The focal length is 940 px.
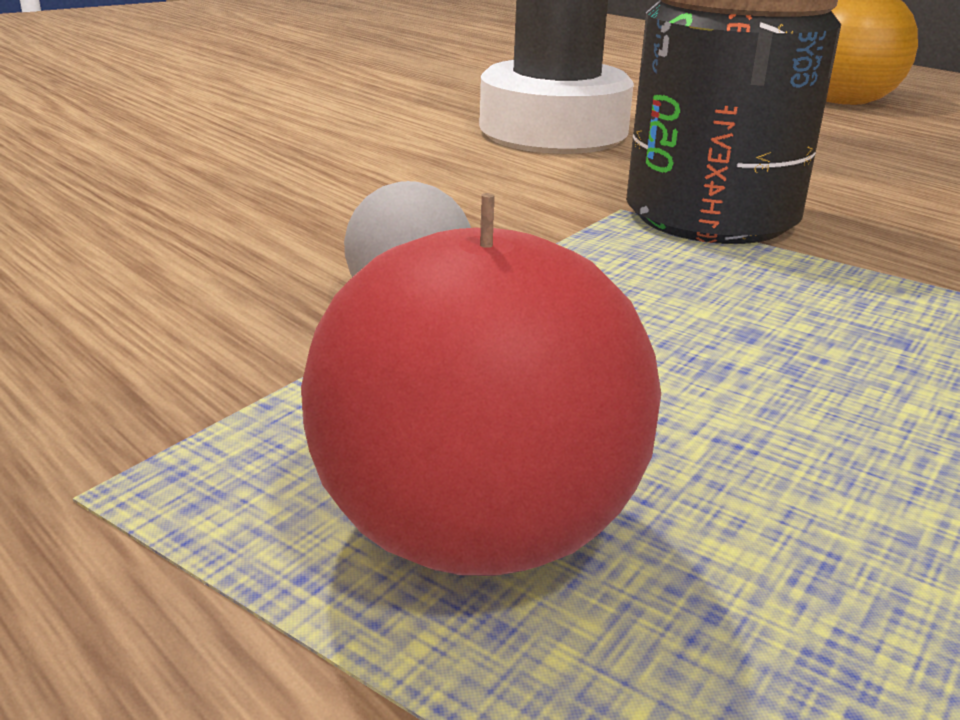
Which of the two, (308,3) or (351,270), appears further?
(308,3)

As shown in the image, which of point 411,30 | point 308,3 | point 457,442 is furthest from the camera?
point 308,3

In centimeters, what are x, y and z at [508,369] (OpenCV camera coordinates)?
(0.5, 0.2, 16.4)

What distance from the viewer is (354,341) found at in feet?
0.568

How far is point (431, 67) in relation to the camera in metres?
0.691

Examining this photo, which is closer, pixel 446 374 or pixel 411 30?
pixel 446 374

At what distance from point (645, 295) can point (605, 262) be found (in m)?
0.032

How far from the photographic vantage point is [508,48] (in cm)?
76.9

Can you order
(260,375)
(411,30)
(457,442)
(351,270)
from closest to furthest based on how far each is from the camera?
(457,442) → (260,375) → (351,270) → (411,30)

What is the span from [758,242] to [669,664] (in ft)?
0.809

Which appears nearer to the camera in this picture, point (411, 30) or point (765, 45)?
point (765, 45)

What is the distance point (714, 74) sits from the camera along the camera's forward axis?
1.145ft

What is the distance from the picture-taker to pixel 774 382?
0.281 meters

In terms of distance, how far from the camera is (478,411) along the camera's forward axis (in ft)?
0.534

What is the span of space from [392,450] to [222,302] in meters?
0.175

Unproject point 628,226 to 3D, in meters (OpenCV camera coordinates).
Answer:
(0.063, -0.057, 0.398)

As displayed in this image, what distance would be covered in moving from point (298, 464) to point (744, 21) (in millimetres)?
231

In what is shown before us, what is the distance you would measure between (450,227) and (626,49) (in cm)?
54.8

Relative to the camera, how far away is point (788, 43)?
1.120 ft

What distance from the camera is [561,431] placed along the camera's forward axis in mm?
165

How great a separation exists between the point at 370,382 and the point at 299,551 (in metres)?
0.058

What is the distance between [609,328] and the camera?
6.91 inches

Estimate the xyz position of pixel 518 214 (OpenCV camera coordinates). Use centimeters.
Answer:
(1.7, -6.4, 41.1)
